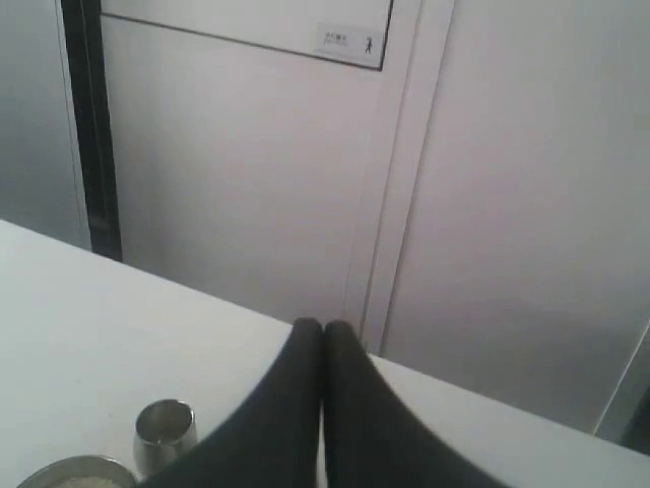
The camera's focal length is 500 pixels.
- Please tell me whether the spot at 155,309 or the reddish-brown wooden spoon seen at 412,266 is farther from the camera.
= Reddish-brown wooden spoon not found
